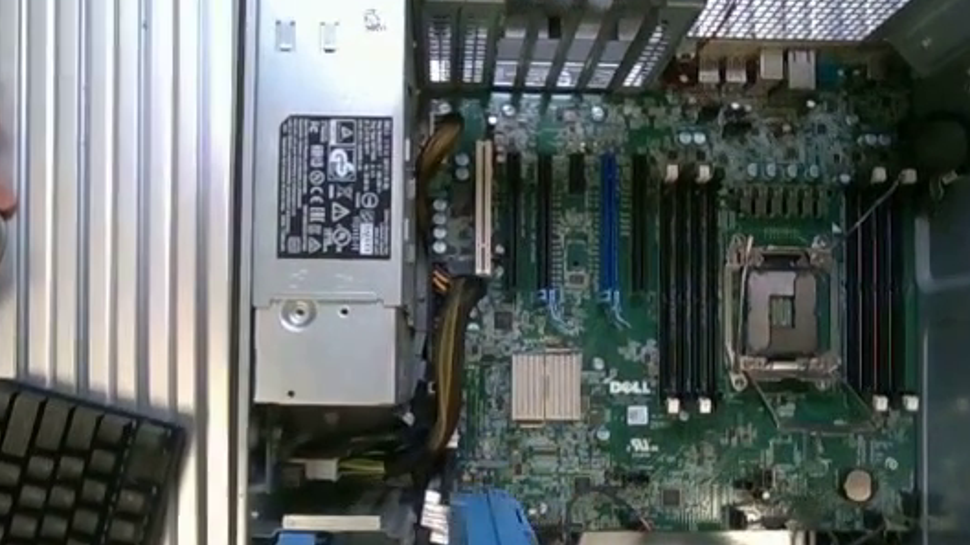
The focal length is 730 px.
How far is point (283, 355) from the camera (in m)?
0.320
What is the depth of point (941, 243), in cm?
46.1
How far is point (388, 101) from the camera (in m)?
0.323
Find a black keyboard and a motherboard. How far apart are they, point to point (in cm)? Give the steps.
Black keyboard: pixel (67, 478), depth ≈ 45.3 cm
Motherboard: pixel (691, 355), depth ≈ 47.3 cm
Gap in the image plane ≈ 40.7 cm
Depth gap = 47.3 - 45.3 = 2.0 cm
Straight-line distance = sqrt(gap in the image plane^2 + depth gap^2) = sqrt(40.7^2 + 2.0^2) = 40.7 cm
